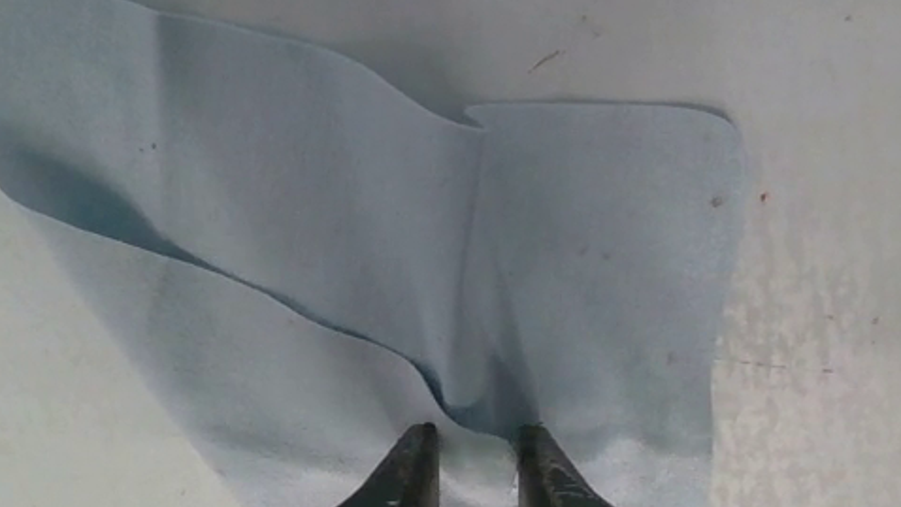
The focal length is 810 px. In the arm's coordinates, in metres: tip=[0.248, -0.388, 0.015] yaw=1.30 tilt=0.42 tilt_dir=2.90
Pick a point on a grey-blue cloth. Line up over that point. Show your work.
Grey-blue cloth: pixel (306, 213)
Spot straight below the gripper: (476, 439)
Error right in the picture ≈ -0.028 m
Error up in the picture ≈ 0.044 m
Picture right, in the arm's axes = (cos(yaw), sin(yaw)) = (cos(1.30), sin(1.30)) = (0.267, 0.964)
Picture up, in the arm's axes = (-sin(yaw), cos(yaw)) = (-0.964, 0.267)
Move = error right × picture right + error up × picture up = -0.028 × (0.267, 0.964) + 0.044 × (-0.964, 0.267) = (-0.050, -0.015) m
Target = tip + move = (0.248, -0.388) + (-0.050, -0.015) = (0.198, -0.403) m
Length of the move = √((-0.050)² + (-0.015)²) = 0.052 m
Lined up already (within 0.02 m)? 0.052 ≥ 0.02, so no
